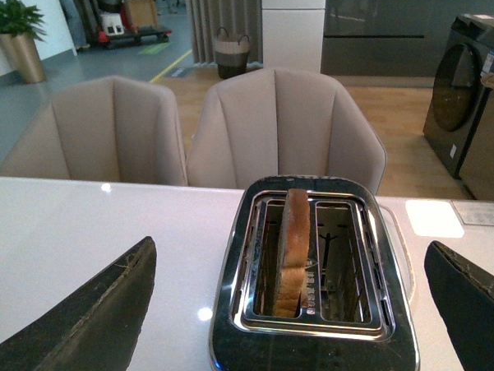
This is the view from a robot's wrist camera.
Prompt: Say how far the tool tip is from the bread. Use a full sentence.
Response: Distance from the claw tips to the bread is estimated at 17.0 cm.

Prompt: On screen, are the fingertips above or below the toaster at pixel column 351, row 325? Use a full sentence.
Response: In the image, the fingertips are above the toaster at pixel column 351, row 325.

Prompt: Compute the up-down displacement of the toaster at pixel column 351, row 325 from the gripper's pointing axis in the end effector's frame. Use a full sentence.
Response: In the end effector's frame, the toaster's up/down displacement from the approach line is 14.5 cm down.

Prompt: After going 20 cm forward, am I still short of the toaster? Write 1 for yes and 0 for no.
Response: 0

